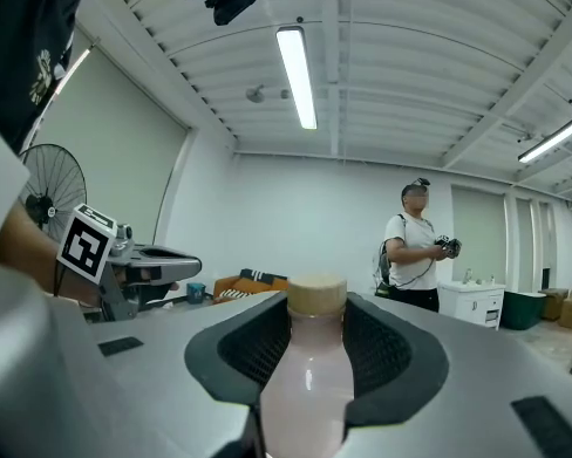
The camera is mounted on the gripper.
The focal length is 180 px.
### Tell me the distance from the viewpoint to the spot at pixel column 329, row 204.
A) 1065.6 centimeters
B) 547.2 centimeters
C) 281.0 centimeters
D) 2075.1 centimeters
C)

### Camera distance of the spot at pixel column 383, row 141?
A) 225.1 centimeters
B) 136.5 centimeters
A)

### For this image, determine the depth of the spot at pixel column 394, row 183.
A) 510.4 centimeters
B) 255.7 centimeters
B)

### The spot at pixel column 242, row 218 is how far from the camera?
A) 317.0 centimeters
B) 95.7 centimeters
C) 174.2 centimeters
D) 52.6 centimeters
A)

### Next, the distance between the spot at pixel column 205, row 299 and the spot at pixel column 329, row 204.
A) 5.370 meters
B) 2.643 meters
B)

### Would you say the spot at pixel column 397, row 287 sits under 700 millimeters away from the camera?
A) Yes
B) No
B)

